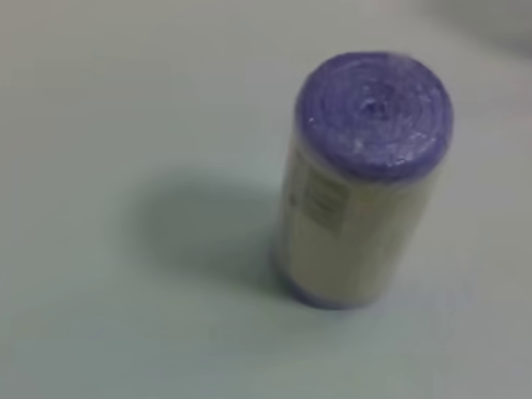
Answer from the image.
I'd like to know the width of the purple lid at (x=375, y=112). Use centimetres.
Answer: 6.1
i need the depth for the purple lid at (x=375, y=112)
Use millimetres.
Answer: 352
